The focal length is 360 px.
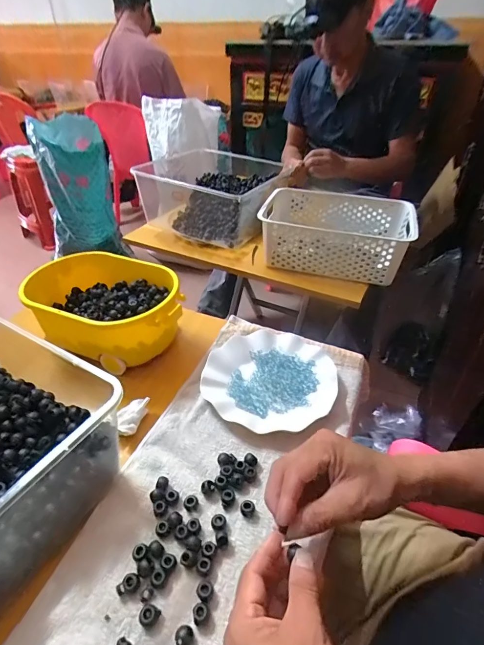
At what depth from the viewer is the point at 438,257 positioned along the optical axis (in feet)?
3.952

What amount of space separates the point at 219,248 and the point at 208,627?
2.223 feet

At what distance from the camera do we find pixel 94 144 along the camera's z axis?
51.58 inches

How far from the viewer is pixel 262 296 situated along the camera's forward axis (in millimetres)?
1233

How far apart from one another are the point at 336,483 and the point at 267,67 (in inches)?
70.69

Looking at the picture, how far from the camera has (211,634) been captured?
1.003 feet

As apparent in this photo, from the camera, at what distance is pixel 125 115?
1581 mm

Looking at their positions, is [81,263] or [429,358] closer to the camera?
[81,263]

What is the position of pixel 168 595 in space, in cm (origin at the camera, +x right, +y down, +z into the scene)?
(-6.6, 24.6, 32.6)

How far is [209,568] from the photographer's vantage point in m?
0.340

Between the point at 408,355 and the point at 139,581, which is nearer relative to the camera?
the point at 139,581

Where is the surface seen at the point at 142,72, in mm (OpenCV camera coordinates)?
(-446, -1122, 1627)

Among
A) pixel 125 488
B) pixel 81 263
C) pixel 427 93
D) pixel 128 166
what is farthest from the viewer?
pixel 128 166

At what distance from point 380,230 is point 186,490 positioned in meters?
0.724

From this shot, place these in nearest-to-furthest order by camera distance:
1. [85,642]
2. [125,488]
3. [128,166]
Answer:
[85,642]
[125,488]
[128,166]

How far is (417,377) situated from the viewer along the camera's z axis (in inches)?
47.05

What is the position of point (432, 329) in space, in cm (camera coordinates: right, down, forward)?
(65.9, 2.4, 125.0)

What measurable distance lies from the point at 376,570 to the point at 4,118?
278.8 centimetres

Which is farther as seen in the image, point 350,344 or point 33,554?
point 350,344

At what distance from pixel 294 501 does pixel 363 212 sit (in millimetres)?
719

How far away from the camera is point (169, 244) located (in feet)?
2.922

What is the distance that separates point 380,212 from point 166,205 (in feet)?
2.777

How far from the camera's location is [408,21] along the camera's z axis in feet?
5.194
